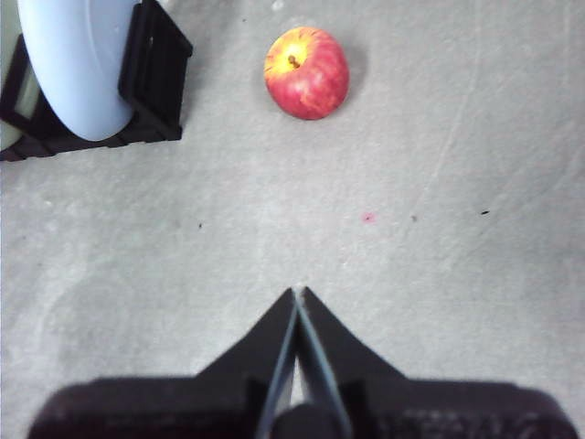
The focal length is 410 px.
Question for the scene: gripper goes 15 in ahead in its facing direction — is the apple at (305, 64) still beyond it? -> No
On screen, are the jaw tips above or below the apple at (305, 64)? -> Below
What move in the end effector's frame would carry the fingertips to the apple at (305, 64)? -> Right 0.2 in / up 2.7 in / forward 9.8 in
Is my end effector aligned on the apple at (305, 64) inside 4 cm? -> No
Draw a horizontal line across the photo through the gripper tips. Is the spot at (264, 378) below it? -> Yes
